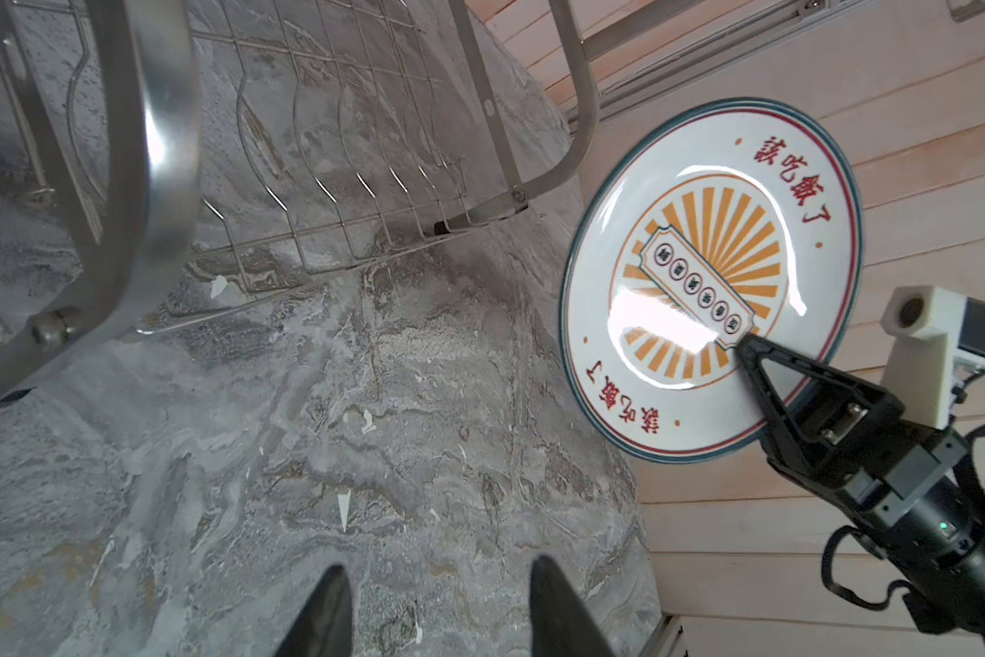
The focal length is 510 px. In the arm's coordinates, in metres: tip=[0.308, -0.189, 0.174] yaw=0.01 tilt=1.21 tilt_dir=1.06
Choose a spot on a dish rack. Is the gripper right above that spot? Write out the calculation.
Dish rack: pixel (327, 94)
Going straight down, the gripper lands at: (91, 580)
Gap right in the image ≈ 0.063 m
Gap up in the image ≈ 0.273 m
Image right, in the arm's axes = (cos(yaw), sin(yaw)) = (cos(0.01), sin(0.01)) = (1.000, 0.010)
Image up, in the arm's axes = (-sin(yaw), cos(yaw)) = (-0.010, 1.000)
Move = gap right × image right + gap up × image up = 0.063 × (1.000, 0.010) + 0.273 × (-0.010, 1.000) = (0.060, 0.274) m
Goal = tip + move = (0.308, -0.189) + (0.060, 0.274) = (0.368, 0.085) m
Distance to move = √(0.060² + 0.274²) = 0.280 m
Lined up (within 0.02 m)? 0.280 ≥ 0.02, so no
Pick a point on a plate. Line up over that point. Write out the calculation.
Plate: pixel (719, 236)
Going straight down, the gripper lands at: (91, 580)
Gap right in the image ≈ 0.236 m
Gap up in the image ≈ 0.181 m
Image right, in the arm's axes = (cos(yaw), sin(yaw)) = (cos(0.01), sin(0.01)) = (1.000, 0.010)
Image up, in the arm's axes = (-sin(yaw), cos(yaw)) = (-0.010, 1.000)
Move = gap right × image right + gap up × image up = 0.236 × (1.000, 0.010) + 0.181 × (-0.010, 1.000) = (0.234, 0.183) m
Goal = tip + move = (0.308, -0.189) + (0.234, 0.183) = (0.542, -0.006) m
Distance to move = √(0.234² + 0.183²) = 0.297 m
Lined up already (within 0.02 m)? 0.297 ≥ 0.02, so no
